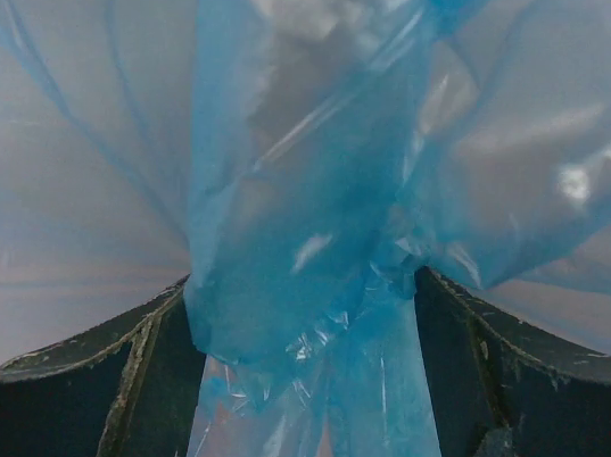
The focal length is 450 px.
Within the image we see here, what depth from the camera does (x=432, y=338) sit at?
12.6cm

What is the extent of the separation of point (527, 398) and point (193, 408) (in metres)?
0.090

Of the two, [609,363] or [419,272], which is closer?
[609,363]

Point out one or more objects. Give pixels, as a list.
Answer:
- blue trash bag (303, 232)

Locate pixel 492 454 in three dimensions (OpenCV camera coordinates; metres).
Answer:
(0.035, 0.043, 0.083)

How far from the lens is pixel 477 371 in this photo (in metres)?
0.090

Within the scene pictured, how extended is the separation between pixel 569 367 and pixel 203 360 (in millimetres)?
101

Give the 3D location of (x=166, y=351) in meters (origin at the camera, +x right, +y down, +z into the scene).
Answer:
(-0.032, 0.028, 0.103)

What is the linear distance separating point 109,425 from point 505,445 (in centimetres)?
6.9

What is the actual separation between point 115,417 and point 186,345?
3.9cm

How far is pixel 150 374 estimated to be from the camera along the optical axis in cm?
9.3

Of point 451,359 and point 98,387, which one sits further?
point 451,359

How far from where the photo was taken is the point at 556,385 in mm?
61

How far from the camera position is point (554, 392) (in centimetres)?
6.1

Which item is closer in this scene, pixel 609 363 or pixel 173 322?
pixel 609 363

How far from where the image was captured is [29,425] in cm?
5.6

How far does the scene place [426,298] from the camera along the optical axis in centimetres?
13.3

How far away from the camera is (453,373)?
10.7 cm
